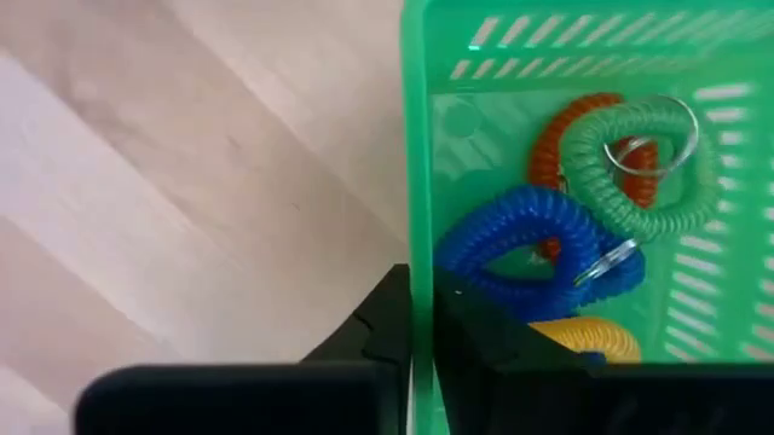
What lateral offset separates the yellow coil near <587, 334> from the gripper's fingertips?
Right: 2.1 in.
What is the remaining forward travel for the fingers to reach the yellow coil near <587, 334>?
0.3 in.
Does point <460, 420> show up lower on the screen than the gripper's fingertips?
Yes.
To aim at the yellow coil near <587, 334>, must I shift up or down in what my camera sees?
Down.
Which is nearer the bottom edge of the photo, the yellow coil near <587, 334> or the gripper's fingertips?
The yellow coil near <587, 334>.
